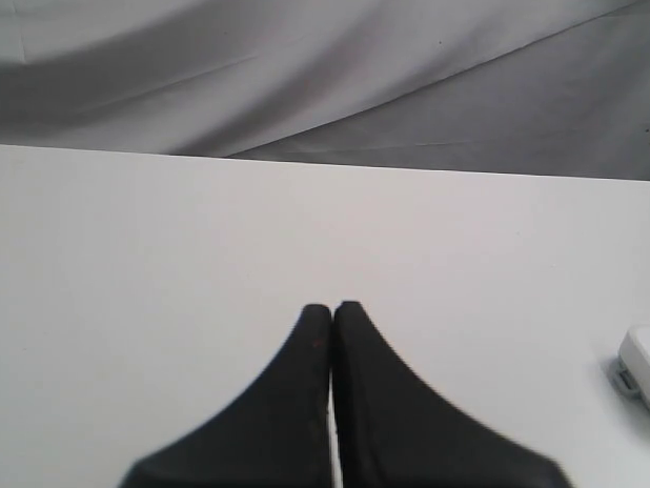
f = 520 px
I want to know how far the power strip at (645, 366) is from the camera. [metres] Answer in a sentence. It's about 0.336 m away.
Checking: how far is pixel (245, 212) from my camera right now? [metres] Tell me briefly. Looks like 0.551 m.
What's the distance from my viewpoint to pixel (25, 225)? [metres] Tell me briefly. Roughly 0.522 m.
How far away from the viewer does pixel (534, 161) sit? [metres] Tell me briefly. Roughly 1.130 m.
From this vantage point, how far off is pixel (414, 304)? [metres] Tell me briefly. Approximately 0.428 m.
Estimate how far from the lens pixel (518, 323) is. [metres] Tell me briefly. Somewhere near 0.411 m.
How far does the power strip at (645, 366) sit from pixel (604, 80)? [metres] Tell me briefly. Roughly 0.882 m in a straight line.
